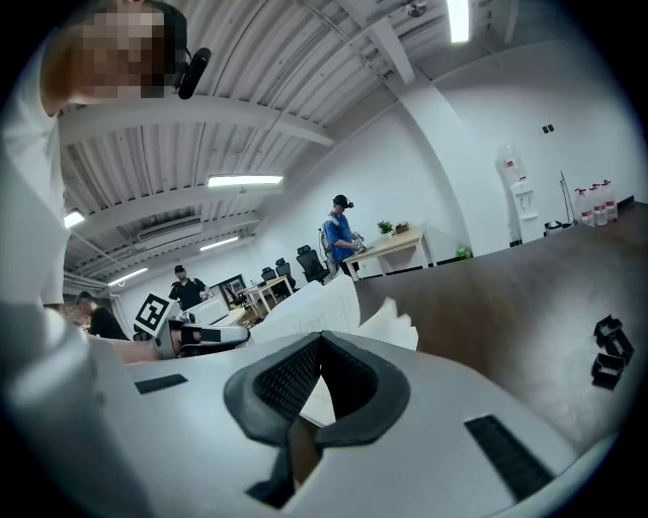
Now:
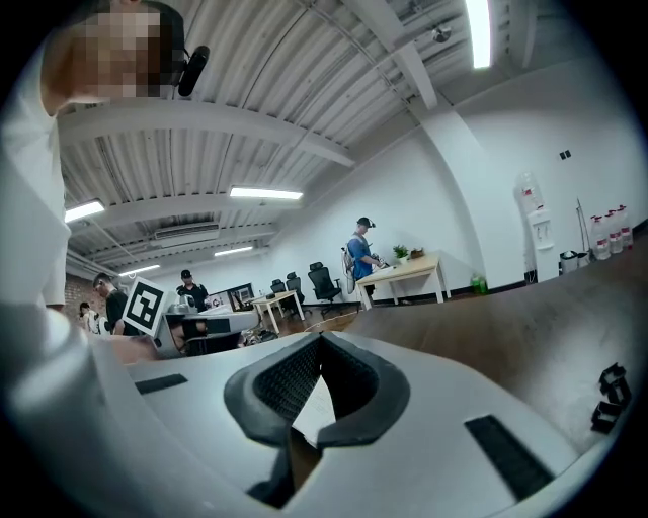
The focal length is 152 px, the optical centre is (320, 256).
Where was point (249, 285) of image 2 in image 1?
[240, 276]
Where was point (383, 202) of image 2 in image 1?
[365, 180]
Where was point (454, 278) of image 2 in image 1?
[439, 250]
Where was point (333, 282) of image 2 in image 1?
[322, 264]
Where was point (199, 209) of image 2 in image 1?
[179, 205]
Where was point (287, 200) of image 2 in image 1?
[267, 185]
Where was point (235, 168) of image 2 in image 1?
[211, 158]
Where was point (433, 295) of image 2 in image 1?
[420, 268]
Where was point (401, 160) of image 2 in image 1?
[381, 136]
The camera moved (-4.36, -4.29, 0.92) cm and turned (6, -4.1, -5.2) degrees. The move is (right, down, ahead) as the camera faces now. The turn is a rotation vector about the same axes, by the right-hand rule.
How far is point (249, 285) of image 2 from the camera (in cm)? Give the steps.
In image 1: (240, 276)
Lens distortion: small
Corrected for the turn = (240, 276) rotated by (-6, 4.1, 5.2) degrees = (250, 285)
Shift in x = 250 - 249 = 1 px, too small to triangulate
Estimated depth ≈ 545.9 cm
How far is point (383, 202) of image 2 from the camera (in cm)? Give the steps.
In image 1: (365, 180)
Lens distortion: small
Corrected for the turn = (365, 180) rotated by (-6, 4.1, 5.2) degrees = (381, 202)
Shift in x = 381 - 383 = -2 px, too small to triangulate
Estimated depth ≈ 252.9 cm
